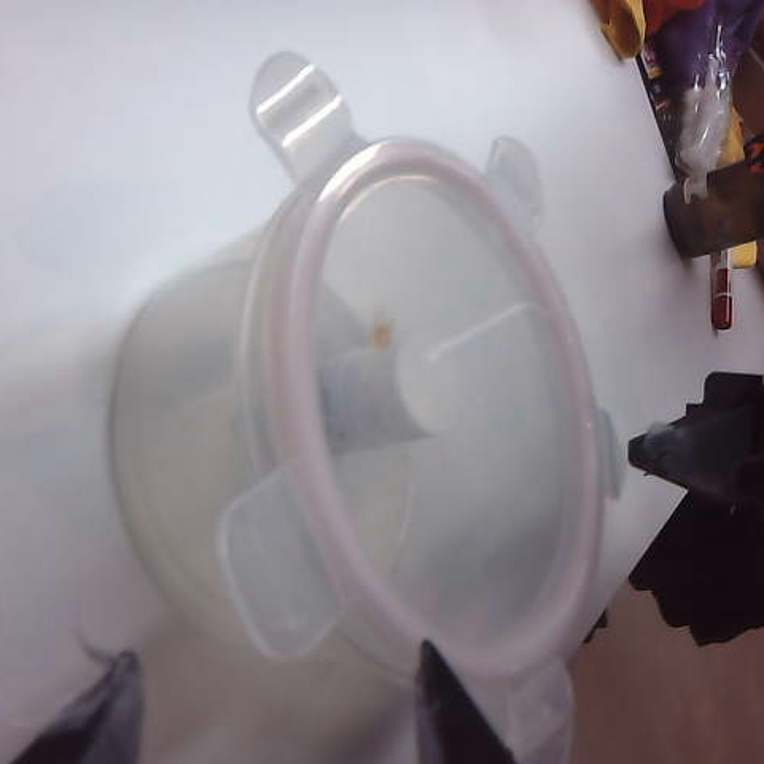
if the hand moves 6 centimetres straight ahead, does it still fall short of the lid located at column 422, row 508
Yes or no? Yes
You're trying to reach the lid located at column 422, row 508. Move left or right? Right
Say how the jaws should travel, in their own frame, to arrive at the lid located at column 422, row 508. Right: 3.4 centimetres / down: 8.5 centimetres / forward: 14.0 centimetres
